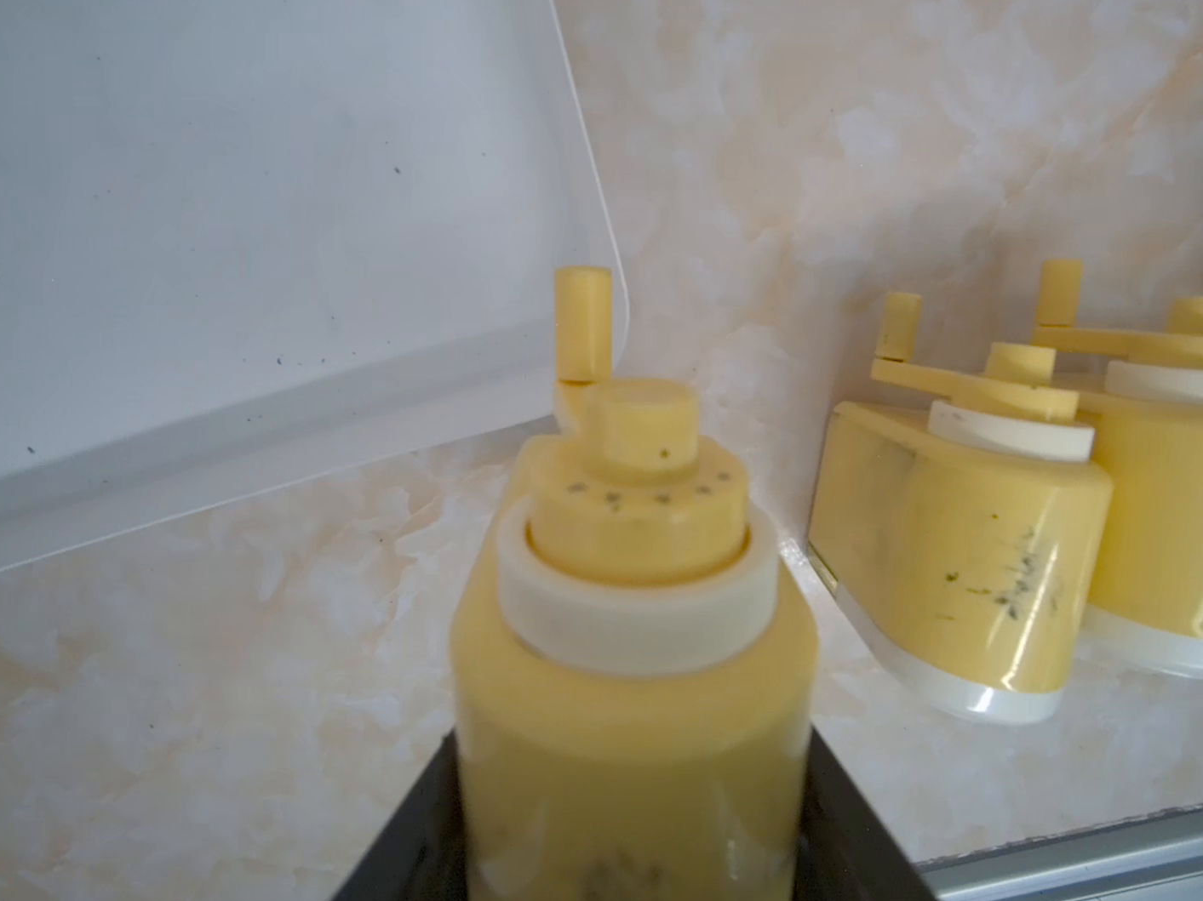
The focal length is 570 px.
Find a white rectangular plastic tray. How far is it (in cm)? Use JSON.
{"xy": [215, 198], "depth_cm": 19.1}
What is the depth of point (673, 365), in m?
0.206
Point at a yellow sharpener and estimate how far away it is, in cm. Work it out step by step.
Pixel: (959, 493)
Endpoints: (915, 692), (996, 344)
Span in pixels = √((996 - 915)² + (692 - 344)²) = 357 px
True span ≈ 8.4 cm
Depth = focal length × true span / span in pixels = 570 × 8.4 / 357 = 13.4 cm
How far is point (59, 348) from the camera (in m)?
0.200
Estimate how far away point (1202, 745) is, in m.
0.237
